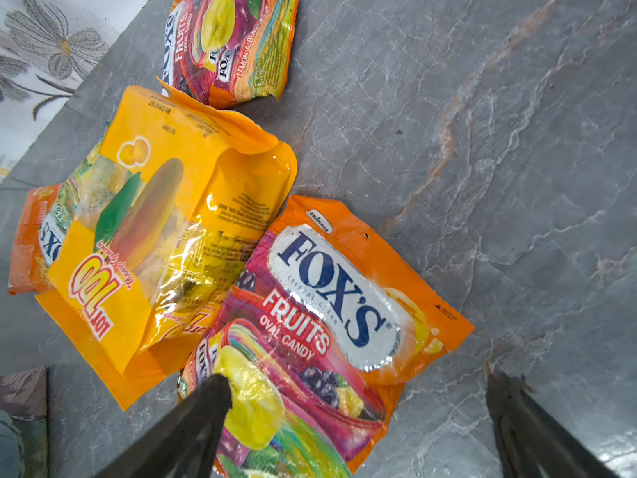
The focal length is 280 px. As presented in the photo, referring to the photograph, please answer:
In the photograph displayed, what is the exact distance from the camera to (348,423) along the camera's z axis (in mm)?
136

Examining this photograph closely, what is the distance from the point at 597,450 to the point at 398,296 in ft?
0.32

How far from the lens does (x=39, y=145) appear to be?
507 millimetres

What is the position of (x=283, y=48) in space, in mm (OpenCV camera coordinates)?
(-27, -144, 225)

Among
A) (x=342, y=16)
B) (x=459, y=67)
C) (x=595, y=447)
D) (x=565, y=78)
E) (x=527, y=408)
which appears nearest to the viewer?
(x=527, y=408)

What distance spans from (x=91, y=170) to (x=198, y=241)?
129mm

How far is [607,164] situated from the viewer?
11.3cm

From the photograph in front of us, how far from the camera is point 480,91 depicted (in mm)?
149

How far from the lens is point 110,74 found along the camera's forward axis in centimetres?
42.0

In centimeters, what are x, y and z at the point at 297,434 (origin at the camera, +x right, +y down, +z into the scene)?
(-0.9, 8.9, 14.0)

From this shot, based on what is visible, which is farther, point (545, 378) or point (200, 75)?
point (200, 75)

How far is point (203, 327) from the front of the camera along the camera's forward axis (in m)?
0.21

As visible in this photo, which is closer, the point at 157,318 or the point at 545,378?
the point at 545,378

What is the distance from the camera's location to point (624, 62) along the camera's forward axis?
114 millimetres

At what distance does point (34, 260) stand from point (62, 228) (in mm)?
84

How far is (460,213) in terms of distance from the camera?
0.14 metres

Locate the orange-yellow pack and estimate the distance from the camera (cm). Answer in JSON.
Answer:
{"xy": [173, 233], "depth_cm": 17.7}

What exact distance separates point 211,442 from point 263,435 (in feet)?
0.19
